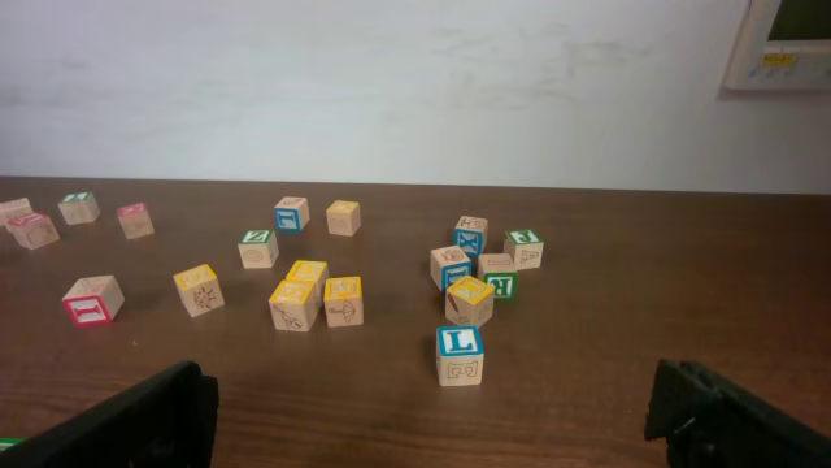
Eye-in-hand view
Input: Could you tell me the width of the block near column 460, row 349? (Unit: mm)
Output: 33 mm
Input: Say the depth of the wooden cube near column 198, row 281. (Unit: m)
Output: 0.376 m
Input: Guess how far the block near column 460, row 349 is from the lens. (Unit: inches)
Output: 11.7 in
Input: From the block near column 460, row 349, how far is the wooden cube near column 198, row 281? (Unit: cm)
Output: 24.3 cm
